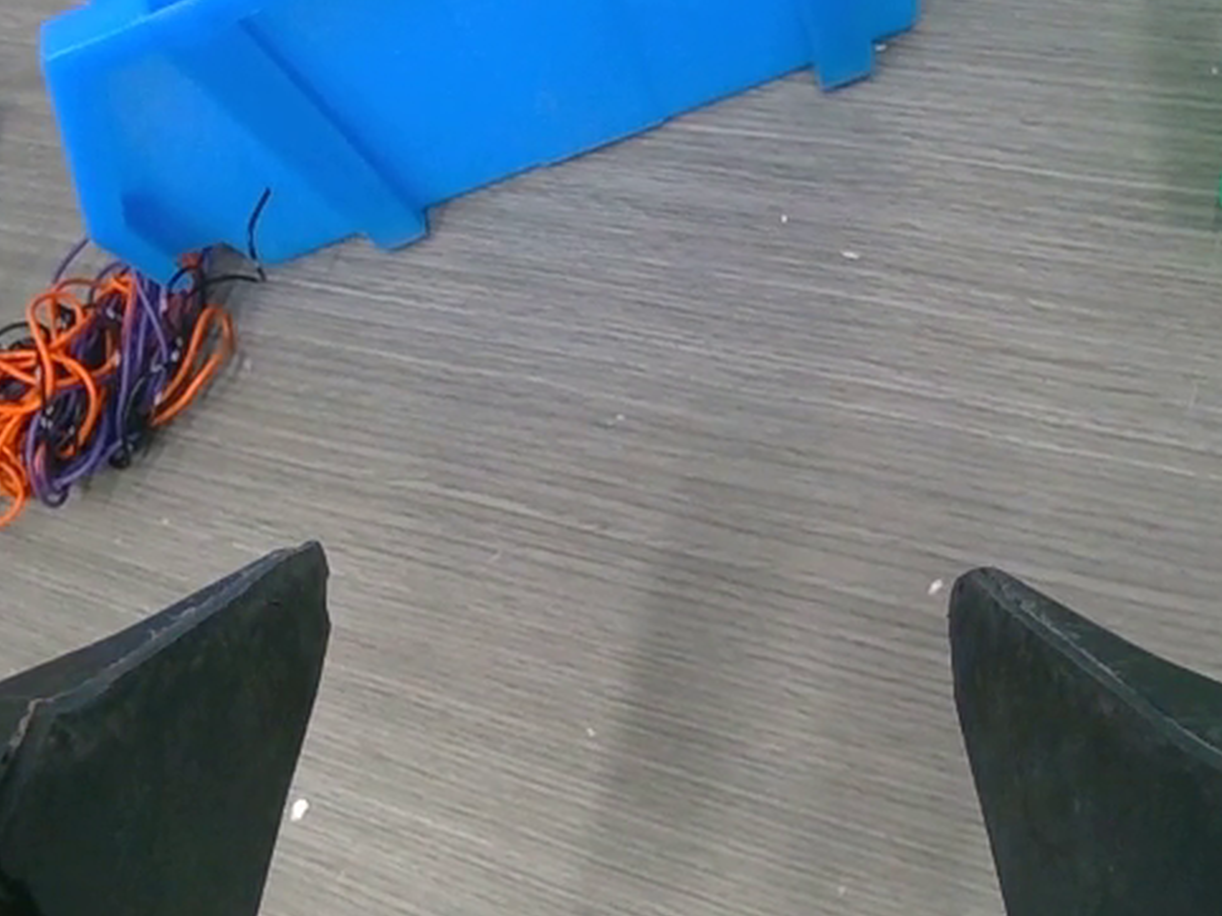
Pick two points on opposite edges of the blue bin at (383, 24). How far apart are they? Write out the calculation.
Real span ≈ 20.1 cm
Edge pixels: (44, 61), (871, 61)
Apparent span = 871 − 44 = 827 px
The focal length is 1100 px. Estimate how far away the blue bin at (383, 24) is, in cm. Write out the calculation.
Distance = focal length × real span / apparent span = 1100 × 20.1 / 827 = 26.7 cm
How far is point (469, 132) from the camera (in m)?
0.295
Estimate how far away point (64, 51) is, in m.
0.228
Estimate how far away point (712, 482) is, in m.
0.283
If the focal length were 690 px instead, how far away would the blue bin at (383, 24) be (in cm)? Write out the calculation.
Distance = focal length × real span / apparent span = 690 × 20.1 / 827 = 16.8 cm
